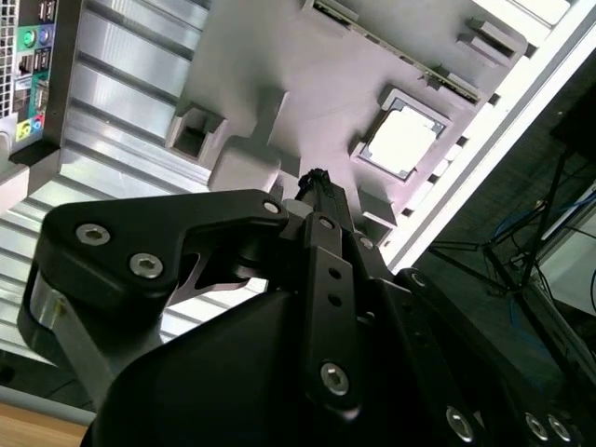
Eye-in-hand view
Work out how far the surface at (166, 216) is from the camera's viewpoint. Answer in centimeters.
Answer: 9.1 cm.
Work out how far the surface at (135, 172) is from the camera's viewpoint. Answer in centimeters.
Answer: 34.1 cm.
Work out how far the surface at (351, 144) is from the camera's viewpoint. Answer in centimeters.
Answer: 31.2 cm.
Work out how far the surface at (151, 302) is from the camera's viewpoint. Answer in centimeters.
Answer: 7.1 cm.
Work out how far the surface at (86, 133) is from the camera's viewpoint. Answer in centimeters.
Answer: 32.2 cm.
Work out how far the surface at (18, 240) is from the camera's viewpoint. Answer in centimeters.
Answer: 38.5 cm.
